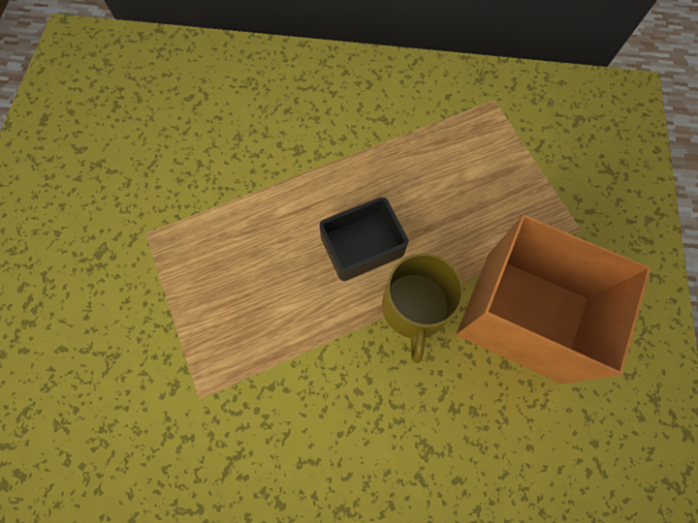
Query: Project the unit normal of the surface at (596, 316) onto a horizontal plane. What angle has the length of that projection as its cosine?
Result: 0°
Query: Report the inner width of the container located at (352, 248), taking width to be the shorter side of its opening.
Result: 6.7 centimetres
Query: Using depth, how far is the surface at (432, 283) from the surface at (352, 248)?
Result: 11.9 centimetres
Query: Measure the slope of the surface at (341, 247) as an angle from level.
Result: 0°
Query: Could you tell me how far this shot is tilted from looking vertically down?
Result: 19°
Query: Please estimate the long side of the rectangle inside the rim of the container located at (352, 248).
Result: 8.9 centimetres
